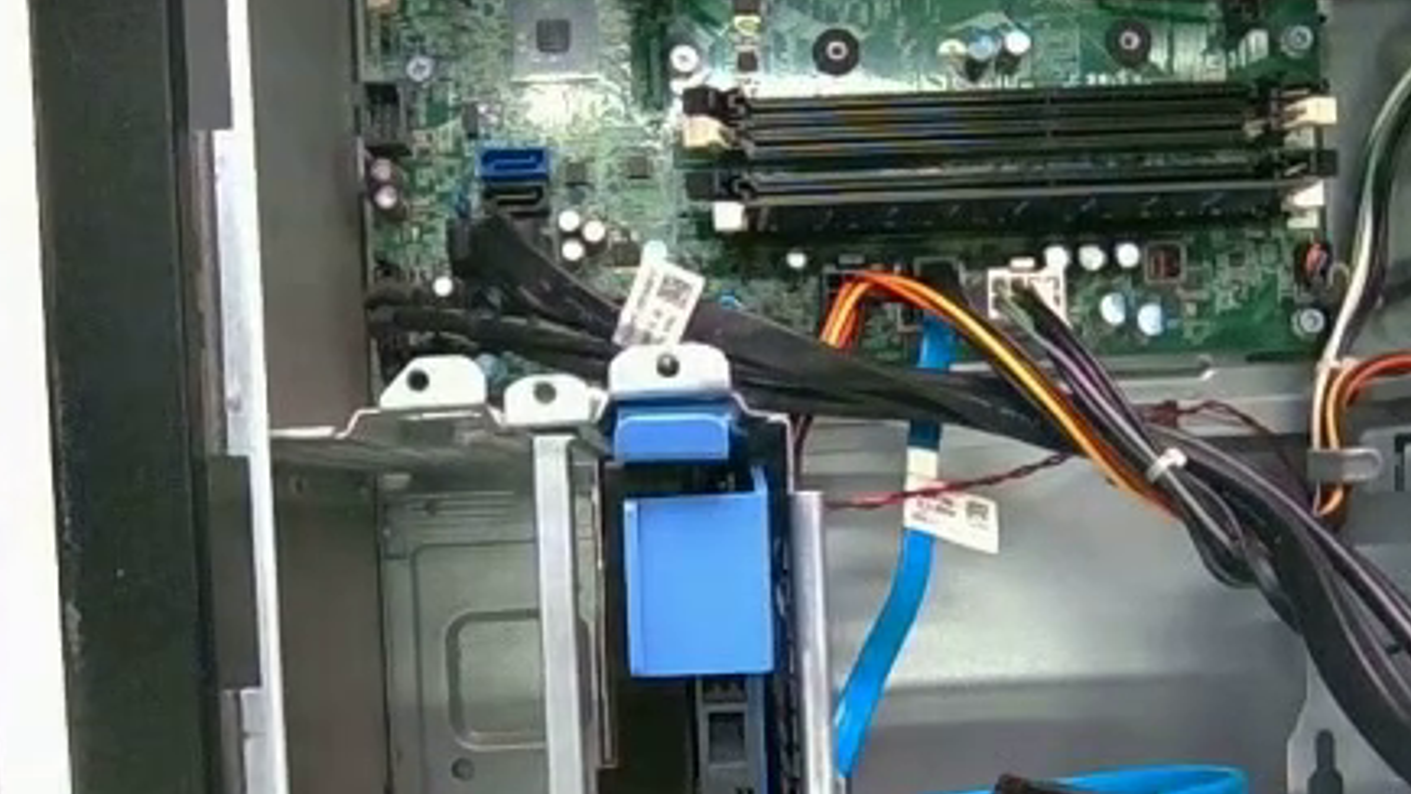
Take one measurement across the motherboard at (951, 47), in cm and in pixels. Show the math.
Real size ≈ 24.4 cm
Edge pixels: (362, 47), (1321, 47)
Size in pixels = 1321 - 362 = 959 px
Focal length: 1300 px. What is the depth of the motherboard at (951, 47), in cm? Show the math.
Depth = focal length × real size / size in pixels = 1300 × 24.4 / 959 = 33.1 cm
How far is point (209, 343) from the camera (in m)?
0.174
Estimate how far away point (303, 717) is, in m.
0.259
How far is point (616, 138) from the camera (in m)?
0.326
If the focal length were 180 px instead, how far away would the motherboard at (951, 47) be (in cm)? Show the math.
Depth = focal length × real size / size in pixels = 180 × 24.4 / 959 = 4.6 cm
